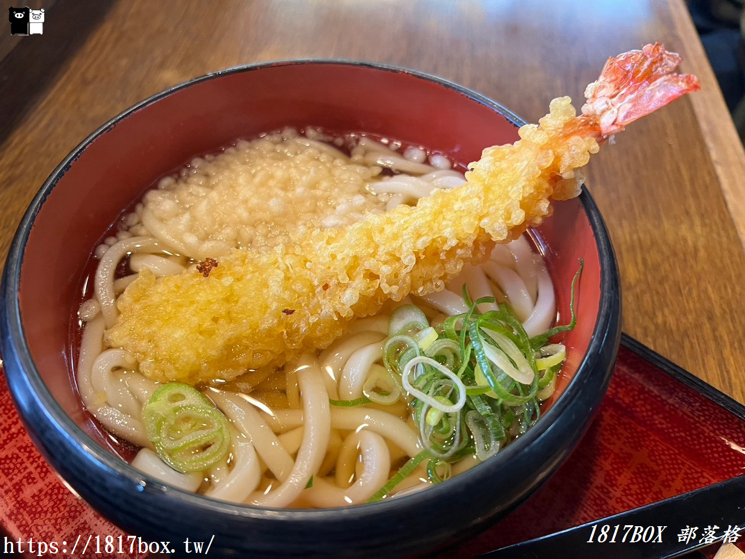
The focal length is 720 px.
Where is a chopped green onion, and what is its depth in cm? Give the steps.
Pixel: (185, 428)
Edges: (154, 392), (216, 463)
Span in the image = √((216 − 154)² + (463 − 392)²) = 94 px
Real span ≈ 2.3 cm
Depth = focal length × real span / span in the image = 720 × 2.3 / 94 = 17.6 cm
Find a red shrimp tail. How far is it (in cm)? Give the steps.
Pixel: (635, 87)
Edges: (583, 114), (680, 60)
Span in the image = √((680 − 583)² + (114 − 60)²) = 111 px
Real span ≈ 2.8 cm
Depth = focal length × real span / span in the image = 720 × 2.8 / 111 = 18.2 cm
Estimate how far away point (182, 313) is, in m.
0.186
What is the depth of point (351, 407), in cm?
18.9
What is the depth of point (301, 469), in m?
0.176
